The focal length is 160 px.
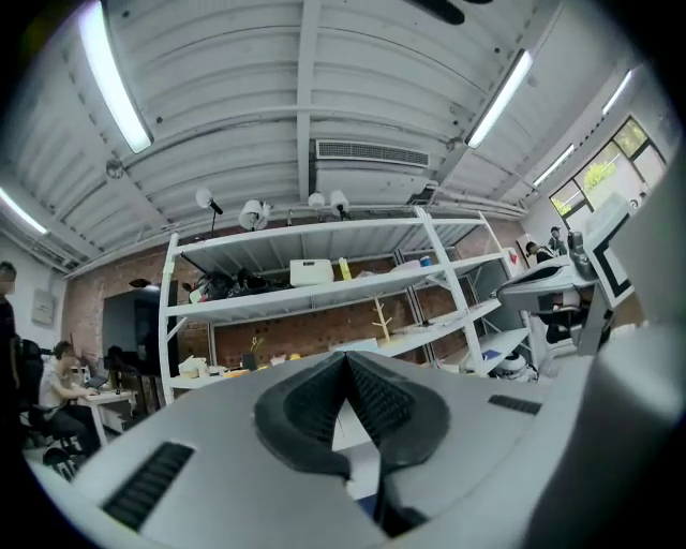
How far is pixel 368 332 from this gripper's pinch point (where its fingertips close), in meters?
1.462

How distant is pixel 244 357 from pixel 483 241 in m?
3.535

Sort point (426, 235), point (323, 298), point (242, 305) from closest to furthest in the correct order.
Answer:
1. point (242, 305)
2. point (323, 298)
3. point (426, 235)

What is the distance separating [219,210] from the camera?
44.59 inches

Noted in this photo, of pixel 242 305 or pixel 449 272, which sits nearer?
pixel 242 305

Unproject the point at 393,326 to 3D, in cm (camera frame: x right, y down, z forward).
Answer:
(49.7, 52.4, 152.5)

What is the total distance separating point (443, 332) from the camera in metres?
0.890

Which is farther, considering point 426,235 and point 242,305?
point 426,235

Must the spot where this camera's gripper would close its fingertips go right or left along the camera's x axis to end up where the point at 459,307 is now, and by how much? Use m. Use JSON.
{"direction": "right", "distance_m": 0.800}

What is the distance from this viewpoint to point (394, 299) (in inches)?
64.23

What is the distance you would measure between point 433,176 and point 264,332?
2.922 meters

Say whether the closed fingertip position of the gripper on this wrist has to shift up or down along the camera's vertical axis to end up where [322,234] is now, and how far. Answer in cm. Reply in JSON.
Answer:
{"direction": "up", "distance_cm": 33.7}

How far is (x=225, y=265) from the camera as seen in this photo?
1161mm

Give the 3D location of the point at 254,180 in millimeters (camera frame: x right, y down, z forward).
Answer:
(-999, -1046, 1535)

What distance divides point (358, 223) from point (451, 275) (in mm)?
785

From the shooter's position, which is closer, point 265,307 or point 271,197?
point 265,307

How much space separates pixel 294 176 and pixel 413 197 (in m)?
1.548

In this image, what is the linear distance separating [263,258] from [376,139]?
5.457ft

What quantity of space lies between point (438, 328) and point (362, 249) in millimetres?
947

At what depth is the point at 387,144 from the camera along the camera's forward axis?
1.479 metres

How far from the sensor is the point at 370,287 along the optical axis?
3.437 ft

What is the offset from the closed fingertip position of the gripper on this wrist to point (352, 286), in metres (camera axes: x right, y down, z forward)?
(0.040, 0.021, 0.810)

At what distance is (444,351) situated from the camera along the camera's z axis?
4.969 ft

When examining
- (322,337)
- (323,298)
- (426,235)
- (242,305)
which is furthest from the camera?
(426,235)

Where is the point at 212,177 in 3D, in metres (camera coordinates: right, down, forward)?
(-1.398, -1.031, 1.295)

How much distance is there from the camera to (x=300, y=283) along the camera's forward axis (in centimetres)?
90.7

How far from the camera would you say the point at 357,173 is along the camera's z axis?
4.771ft
